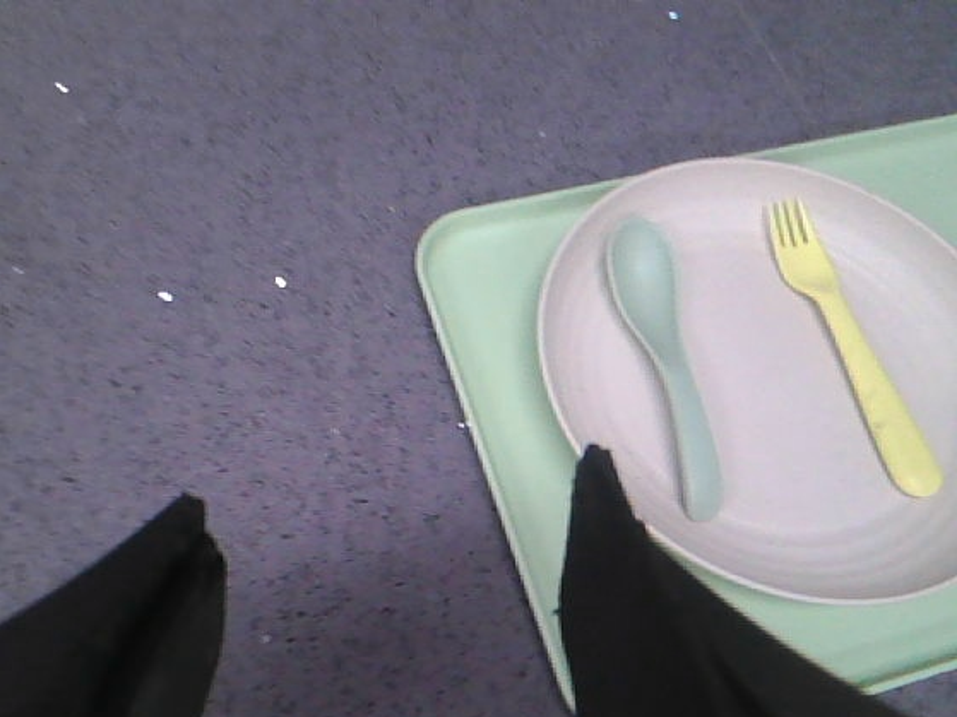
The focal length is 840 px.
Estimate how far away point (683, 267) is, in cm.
43.5
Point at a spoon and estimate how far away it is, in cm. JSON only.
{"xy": [639, 255], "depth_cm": 42.6}
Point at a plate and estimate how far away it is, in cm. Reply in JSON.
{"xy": [814, 526], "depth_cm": 37.2}
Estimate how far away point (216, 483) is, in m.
0.374
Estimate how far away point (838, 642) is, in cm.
35.2
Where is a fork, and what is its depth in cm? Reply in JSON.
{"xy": [807, 269], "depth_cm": 43.1}
